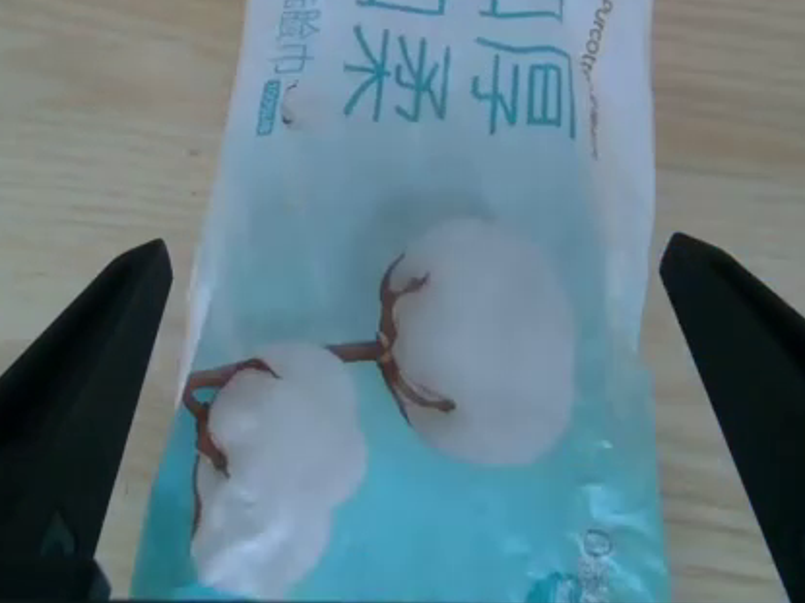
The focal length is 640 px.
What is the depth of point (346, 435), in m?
0.122
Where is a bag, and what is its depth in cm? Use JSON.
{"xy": [408, 462], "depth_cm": 12.1}
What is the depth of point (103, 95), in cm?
22.2
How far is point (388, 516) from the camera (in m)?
0.119
